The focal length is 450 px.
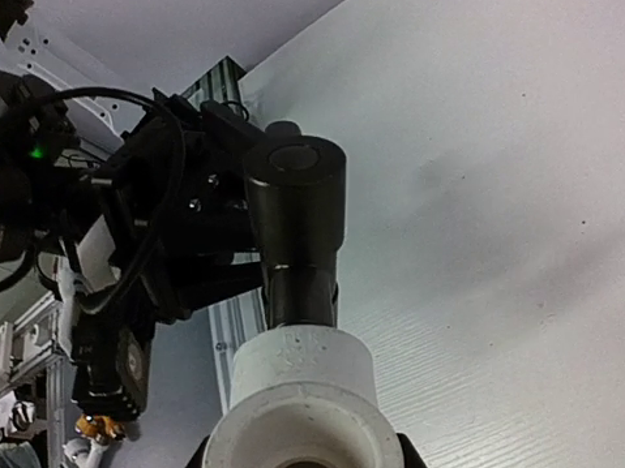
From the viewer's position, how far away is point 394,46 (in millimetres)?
528

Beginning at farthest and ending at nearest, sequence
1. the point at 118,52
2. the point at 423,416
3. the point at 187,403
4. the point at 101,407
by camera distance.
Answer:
the point at 118,52 > the point at 187,403 > the point at 423,416 > the point at 101,407

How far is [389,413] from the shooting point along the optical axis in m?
0.37

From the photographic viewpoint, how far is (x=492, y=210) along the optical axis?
0.38m

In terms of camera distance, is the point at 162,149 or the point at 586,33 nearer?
the point at 162,149

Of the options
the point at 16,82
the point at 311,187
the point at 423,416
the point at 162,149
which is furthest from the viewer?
the point at 423,416

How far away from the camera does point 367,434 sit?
0.231ft

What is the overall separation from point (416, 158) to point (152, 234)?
325 mm

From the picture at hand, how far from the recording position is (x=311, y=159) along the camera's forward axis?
0.12 meters

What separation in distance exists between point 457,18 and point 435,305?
1.132ft

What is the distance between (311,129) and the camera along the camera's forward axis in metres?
0.56

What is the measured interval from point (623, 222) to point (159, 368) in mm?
557

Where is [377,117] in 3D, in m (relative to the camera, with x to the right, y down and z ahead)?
(0.075, -0.133, 0.503)

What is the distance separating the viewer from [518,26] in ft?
1.40

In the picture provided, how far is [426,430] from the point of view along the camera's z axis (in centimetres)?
34.6

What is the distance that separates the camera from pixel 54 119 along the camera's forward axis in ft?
0.83

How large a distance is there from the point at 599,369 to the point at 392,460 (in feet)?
0.99

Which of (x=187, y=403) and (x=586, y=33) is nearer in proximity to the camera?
(x=586, y=33)

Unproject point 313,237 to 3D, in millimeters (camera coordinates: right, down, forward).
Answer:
(0, 1, 121)

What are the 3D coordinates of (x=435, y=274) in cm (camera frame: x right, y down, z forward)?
(11.0, 3.7, 39.5)

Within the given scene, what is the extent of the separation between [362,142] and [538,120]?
0.655 ft

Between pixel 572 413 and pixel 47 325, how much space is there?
35.51 inches

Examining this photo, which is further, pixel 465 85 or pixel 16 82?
pixel 465 85
